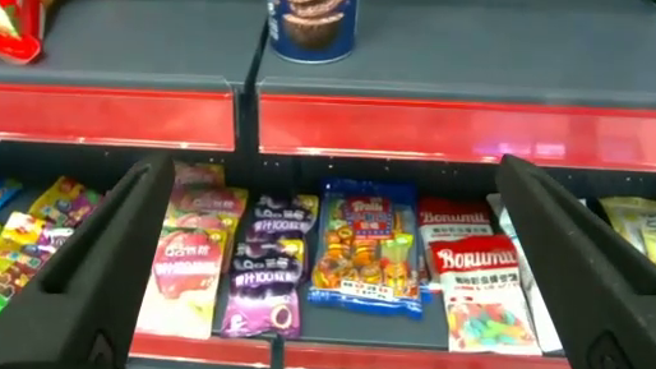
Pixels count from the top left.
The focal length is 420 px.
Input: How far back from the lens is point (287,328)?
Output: The depth is 57.5 centimeters.
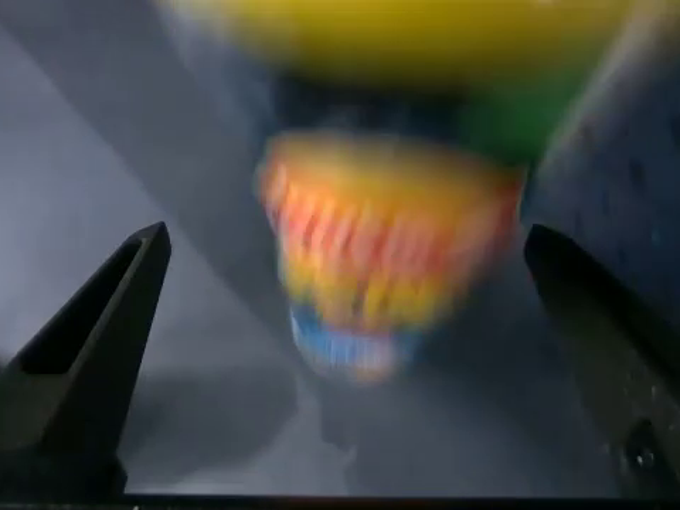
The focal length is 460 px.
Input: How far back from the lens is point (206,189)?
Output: The depth is 26.5 centimeters.
